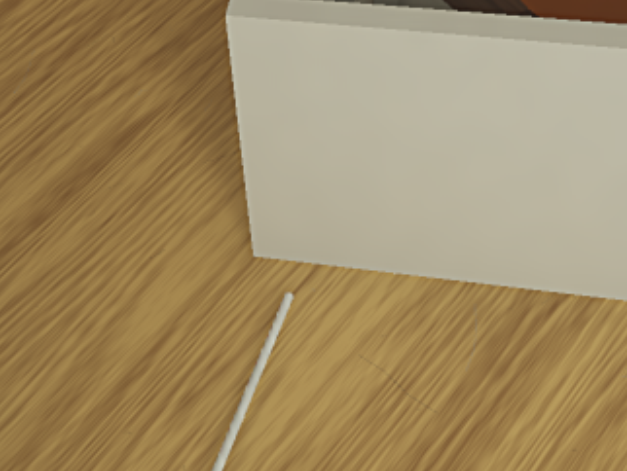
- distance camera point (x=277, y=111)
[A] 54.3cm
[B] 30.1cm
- [A] 54.3cm
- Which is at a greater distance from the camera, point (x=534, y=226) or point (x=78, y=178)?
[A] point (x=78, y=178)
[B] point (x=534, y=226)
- [A] point (x=78, y=178)
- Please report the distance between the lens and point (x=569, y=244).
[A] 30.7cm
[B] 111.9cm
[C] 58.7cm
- [C] 58.7cm
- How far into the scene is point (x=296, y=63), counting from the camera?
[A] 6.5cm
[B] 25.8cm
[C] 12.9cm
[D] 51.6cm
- [D] 51.6cm
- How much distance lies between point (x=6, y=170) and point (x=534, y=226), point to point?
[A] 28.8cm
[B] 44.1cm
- [A] 28.8cm
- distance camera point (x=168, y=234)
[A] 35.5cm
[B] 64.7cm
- [B] 64.7cm
